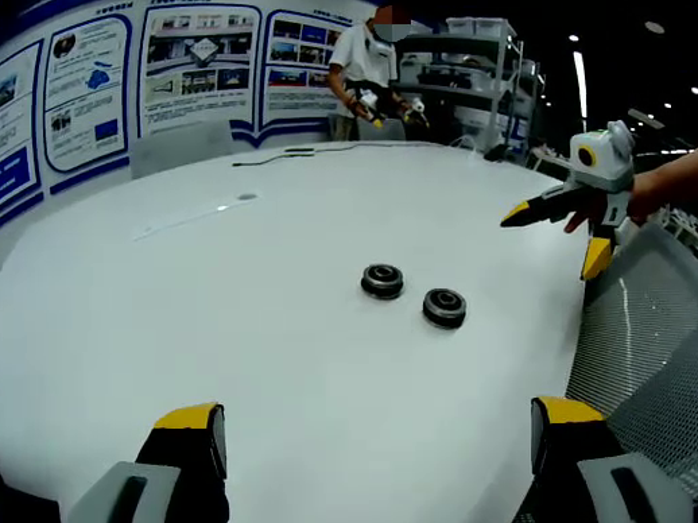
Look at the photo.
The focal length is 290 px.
Nearer to camera: the point at (391,220), or the point at (425,143)? Reply in plain English.
=> From the camera's viewpoint, the closer of the point at (391,220) and the point at (425,143) is the point at (391,220).
the depth at the point at (359,210)? Reply in plain English.
=> From the lens, the point at (359,210) is about 0.50 metres away.
What's the distance to the point at (162,116) from the camera position? Reply in plain English.
=> The camera sees the point at (162,116) at a depth of 1.55 metres.
Which one's further back, the point at (410,84) or the point at (166,208)? Reply in plain English.
=> Of the point at (410,84) and the point at (166,208), the camera is farther from the point at (410,84).
Please report the distance between the lens and the point at (328,95). Reply in plain English.
=> The camera sees the point at (328,95) at a depth of 2.41 metres.
